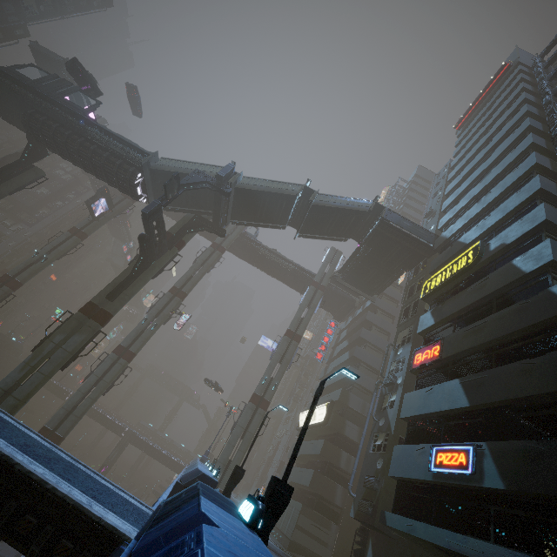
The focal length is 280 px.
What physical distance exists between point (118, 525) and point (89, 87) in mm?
35305

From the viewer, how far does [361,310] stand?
4341 centimetres

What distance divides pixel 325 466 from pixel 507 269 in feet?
85.4

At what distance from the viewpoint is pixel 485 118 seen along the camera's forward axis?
3069 cm

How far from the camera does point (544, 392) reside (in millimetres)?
9320

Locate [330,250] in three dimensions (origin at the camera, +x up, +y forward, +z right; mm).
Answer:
(4615, 45438, 8449)

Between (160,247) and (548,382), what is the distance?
987 inches

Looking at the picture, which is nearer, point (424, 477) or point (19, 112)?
point (424, 477)

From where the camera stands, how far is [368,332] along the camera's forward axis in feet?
124

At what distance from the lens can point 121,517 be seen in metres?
9.02

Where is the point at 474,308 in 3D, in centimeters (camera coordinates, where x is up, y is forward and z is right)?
(-167, 1549, 1092)

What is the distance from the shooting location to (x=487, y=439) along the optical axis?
1070cm

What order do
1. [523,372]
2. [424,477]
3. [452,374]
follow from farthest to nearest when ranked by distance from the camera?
[452,374], [424,477], [523,372]

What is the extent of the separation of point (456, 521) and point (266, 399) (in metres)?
23.0

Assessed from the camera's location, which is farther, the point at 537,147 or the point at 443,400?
the point at 537,147

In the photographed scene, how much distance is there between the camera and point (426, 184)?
61.4m

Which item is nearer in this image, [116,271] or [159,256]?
[159,256]

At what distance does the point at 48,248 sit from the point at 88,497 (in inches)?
1385

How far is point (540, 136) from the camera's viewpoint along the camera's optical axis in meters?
20.6

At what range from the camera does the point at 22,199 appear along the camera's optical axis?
56.7 meters

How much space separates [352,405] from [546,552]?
25.9 metres

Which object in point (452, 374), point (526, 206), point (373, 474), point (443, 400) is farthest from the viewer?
point (373, 474)

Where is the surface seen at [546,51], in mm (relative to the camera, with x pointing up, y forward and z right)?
(23023, 28281, 27177)
